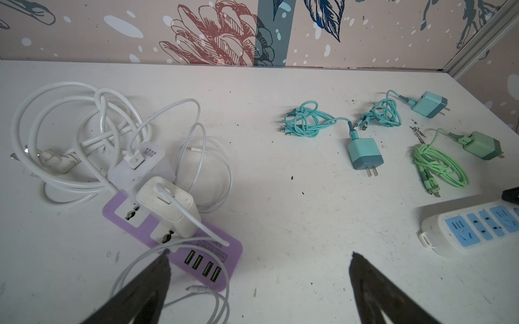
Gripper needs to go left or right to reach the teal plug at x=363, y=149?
Right
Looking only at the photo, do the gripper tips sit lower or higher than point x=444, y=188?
Lower
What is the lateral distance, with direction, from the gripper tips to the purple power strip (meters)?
Left: 0.066 m
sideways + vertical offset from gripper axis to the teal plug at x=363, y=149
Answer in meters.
Right: 0.175 m, then down: 0.036 m
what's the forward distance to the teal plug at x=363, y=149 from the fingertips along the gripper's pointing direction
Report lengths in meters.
0.216 m
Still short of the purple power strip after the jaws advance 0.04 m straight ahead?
Yep
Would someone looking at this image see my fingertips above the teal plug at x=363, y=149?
Nope
